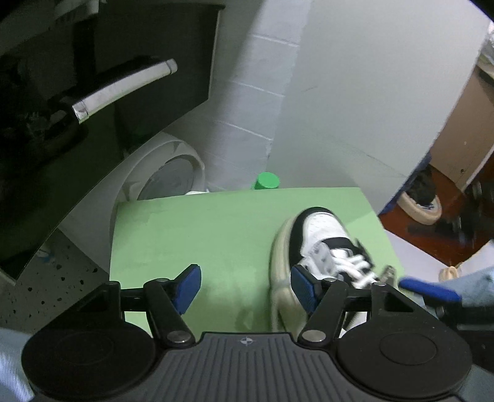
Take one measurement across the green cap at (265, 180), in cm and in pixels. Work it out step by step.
Actual size ≈ 4.9 cm
Endpoints: (256, 181), (279, 179)
Size in the image = √((279 − 256)² + (181 − 179)²) = 23 px
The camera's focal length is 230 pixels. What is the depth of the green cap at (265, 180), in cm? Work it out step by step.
Depth = focal length × actual size ÷ size in the image = 230 × 4.9 ÷ 23 = 49.0 cm
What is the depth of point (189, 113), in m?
0.479
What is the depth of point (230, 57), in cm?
35.3
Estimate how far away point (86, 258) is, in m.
0.556
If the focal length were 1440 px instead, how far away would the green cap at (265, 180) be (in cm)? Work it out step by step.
Depth = focal length × actual size ÷ size in the image = 1440 × 4.9 ÷ 23 = 306.8 cm
